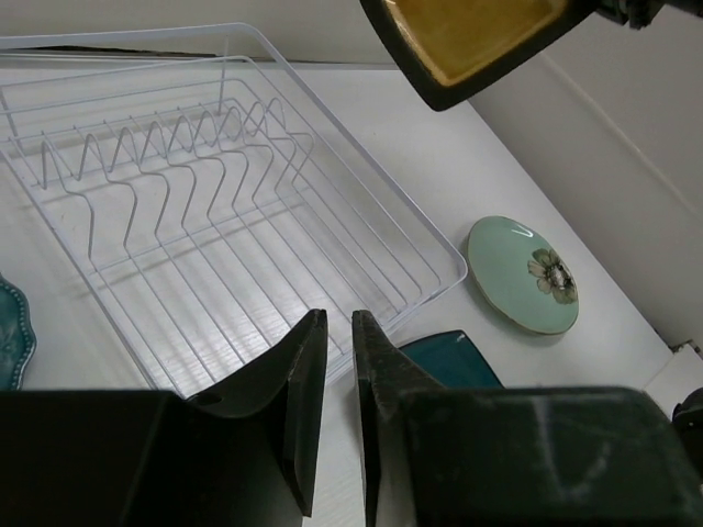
Find how much deeper the surface at x=397, y=243 is than the surface at x=63, y=141 in this image. (in cm) Just the number.
12.2
Which is closest to the camera between the surface at x=568, y=299 and the surface at x=87, y=124?
surface at x=87, y=124
Find the depth of the surface at x=308, y=444. (in cm) Just the number.
9.9
Please report how much more distance separates the camera from the surface at x=476, y=350 than from the surface at x=437, y=413. (in cm) Just the number.
47.4
The surface at x=397, y=243 is how far from the surface at x=63, y=141? (in cm) Just the number.
40.6
